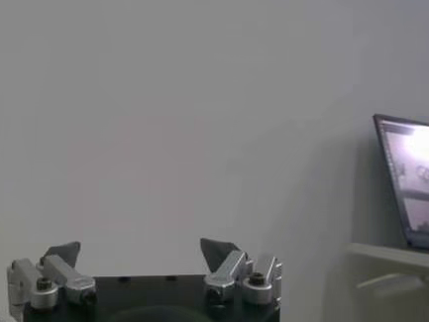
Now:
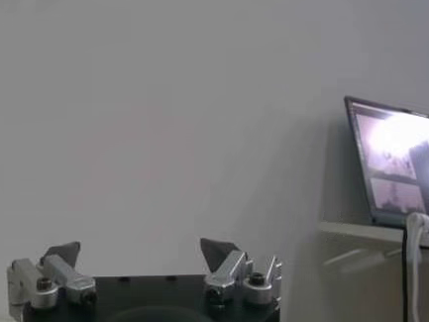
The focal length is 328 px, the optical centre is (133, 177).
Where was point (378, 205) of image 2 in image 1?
[414, 227]
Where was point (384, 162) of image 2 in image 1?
[418, 182]
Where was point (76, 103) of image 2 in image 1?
[105, 130]
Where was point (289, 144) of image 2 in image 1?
[316, 164]
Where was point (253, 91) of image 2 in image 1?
[278, 113]
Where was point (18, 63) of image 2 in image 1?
[49, 94]
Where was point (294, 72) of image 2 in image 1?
[320, 92]
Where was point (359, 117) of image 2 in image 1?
[389, 135]
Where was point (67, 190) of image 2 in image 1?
[97, 214]
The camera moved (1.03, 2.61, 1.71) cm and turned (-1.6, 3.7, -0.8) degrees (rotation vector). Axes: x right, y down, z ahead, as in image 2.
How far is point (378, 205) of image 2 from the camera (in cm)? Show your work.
Same point in image 1: (414, 227)
Lens distortion: too large to triangulate
Depth ~ 56.7 cm
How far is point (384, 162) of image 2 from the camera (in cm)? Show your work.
Same point in image 1: (418, 182)
Lens distortion: too large to triangulate
Depth ~ 61.4 cm
